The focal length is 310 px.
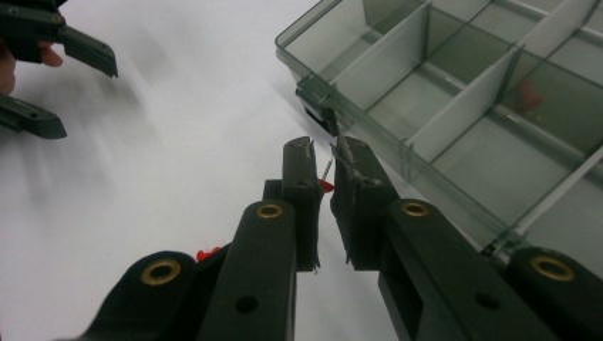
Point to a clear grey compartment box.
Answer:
[455,107]

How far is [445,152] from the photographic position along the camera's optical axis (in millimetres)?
159

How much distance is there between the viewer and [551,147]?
145mm

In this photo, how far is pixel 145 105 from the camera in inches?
9.80

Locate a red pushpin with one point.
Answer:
[326,186]

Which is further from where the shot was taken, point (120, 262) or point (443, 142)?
point (120, 262)

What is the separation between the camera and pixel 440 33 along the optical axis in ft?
0.513

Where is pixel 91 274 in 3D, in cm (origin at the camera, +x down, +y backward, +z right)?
(6.8, -19.8, -13.5)

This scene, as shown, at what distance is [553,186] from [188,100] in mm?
231

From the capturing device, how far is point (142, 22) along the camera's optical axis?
0.303 m

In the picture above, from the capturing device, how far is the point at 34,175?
25.6 cm

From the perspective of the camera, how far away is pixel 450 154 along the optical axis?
0.517 feet

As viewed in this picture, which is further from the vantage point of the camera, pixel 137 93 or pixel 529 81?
pixel 137 93

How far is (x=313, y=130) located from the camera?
7.51 inches

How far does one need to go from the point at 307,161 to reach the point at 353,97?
0.085 meters

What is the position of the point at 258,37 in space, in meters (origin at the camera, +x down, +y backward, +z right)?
(-0.104, -0.241, -0.033)

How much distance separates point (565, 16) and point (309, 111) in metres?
0.127

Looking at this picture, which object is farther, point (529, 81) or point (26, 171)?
point (26, 171)

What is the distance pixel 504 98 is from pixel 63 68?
1.260ft

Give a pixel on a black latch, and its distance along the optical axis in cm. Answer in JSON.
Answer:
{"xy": [313, 97], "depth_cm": 15.9}
